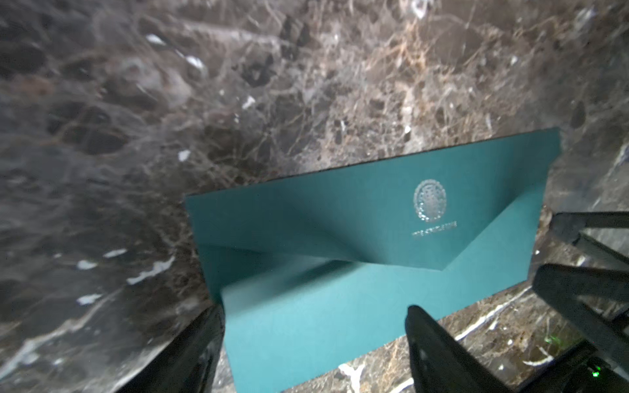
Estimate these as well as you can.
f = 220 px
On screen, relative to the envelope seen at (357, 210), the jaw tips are lower.
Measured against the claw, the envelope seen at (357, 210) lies right.
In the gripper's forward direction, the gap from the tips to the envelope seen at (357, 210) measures 1.2 in.
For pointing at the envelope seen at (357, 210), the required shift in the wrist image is up.
